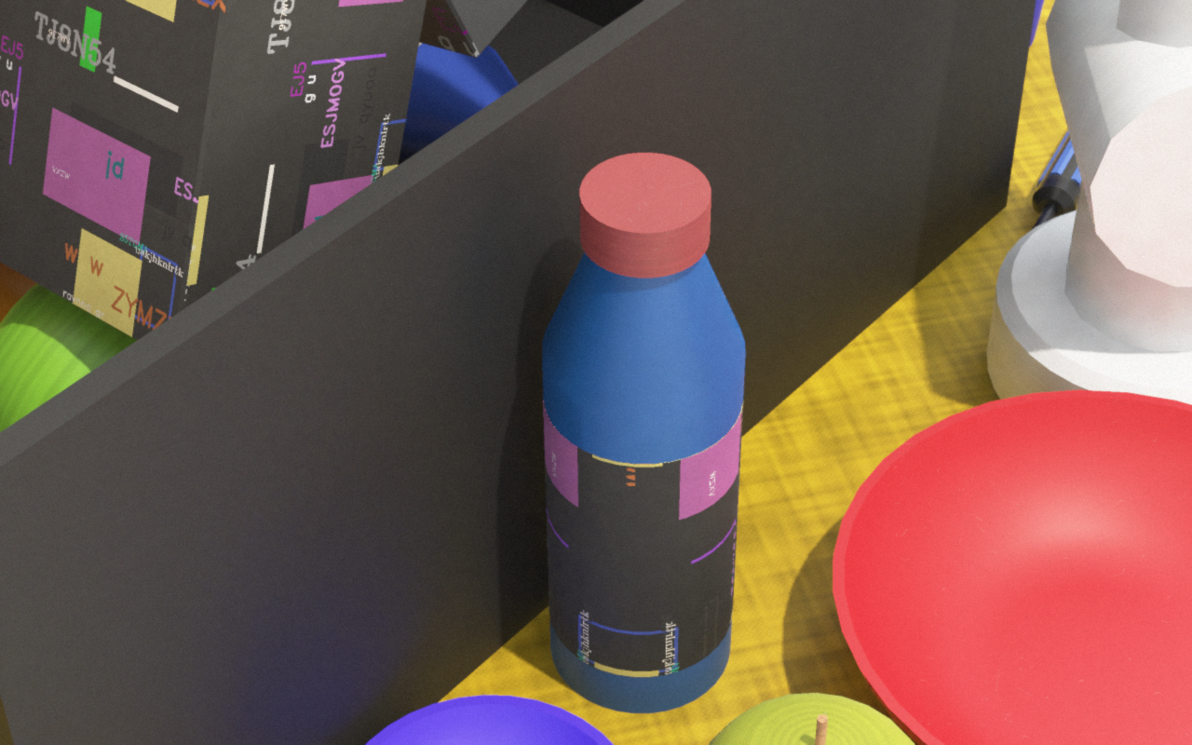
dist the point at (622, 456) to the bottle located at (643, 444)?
0.7 cm
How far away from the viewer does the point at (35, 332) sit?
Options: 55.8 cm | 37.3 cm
55.8 cm
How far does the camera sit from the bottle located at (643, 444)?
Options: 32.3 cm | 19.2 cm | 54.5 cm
54.5 cm
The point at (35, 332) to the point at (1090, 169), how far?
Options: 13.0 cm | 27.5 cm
27.5 cm
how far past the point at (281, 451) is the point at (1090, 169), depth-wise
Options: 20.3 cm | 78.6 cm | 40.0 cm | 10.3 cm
10.3 cm
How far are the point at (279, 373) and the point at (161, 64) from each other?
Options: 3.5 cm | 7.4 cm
7.4 cm
